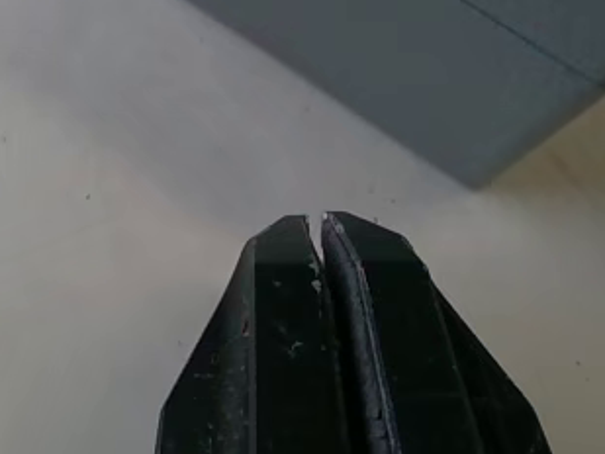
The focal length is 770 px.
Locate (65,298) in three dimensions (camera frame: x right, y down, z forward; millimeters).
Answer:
(-35, 11, 114)

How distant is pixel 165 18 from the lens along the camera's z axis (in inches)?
5.06

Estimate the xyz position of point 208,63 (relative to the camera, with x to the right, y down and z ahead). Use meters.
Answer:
(-0.016, -0.028, 0.128)

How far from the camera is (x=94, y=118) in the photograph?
0.400 feet

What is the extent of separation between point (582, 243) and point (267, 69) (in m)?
0.059

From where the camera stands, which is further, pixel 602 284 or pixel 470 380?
pixel 602 284

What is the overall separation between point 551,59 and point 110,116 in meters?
0.068

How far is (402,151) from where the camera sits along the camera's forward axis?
130mm

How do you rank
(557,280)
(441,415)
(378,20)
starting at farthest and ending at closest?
(557,280)
(378,20)
(441,415)

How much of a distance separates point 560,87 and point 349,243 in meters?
0.035

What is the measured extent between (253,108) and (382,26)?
0.030m

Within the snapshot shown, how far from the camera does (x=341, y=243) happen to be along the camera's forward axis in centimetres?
8.3

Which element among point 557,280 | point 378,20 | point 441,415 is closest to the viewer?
point 441,415

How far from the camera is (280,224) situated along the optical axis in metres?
0.093

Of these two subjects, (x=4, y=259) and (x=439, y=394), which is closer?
(x=439, y=394)

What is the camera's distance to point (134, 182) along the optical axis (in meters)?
0.120

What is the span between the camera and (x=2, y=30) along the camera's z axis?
0.123 meters

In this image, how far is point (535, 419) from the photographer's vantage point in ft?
0.222

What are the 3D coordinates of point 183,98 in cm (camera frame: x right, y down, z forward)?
(-2.0, -2.1, 12.6)

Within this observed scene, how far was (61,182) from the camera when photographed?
118 millimetres

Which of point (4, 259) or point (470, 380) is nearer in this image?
point (470, 380)

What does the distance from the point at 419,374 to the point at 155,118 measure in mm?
74
